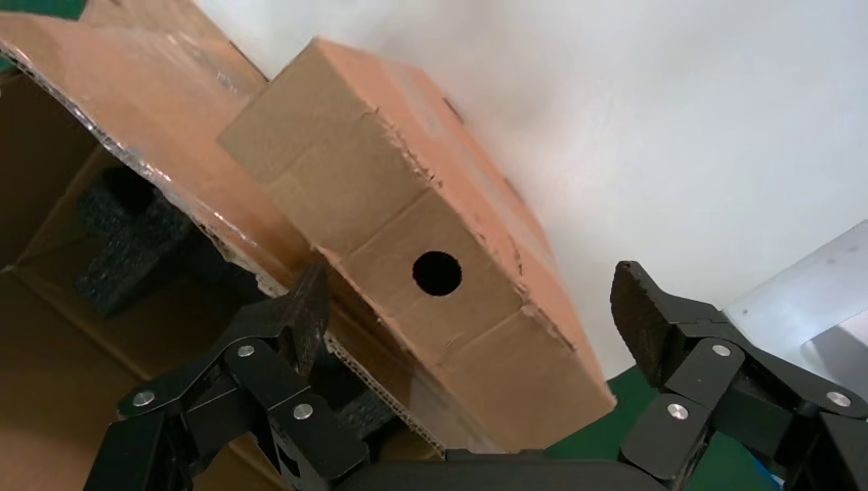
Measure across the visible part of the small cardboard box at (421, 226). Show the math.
Physical size ≈ 18.0 cm
Opposite edges: (287, 66), (588, 424)
Size in the image = √((588 − 287)² + (424 − 66)²) = 468 px
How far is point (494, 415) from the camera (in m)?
0.189
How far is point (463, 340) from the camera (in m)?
0.176
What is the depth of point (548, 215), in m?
0.409
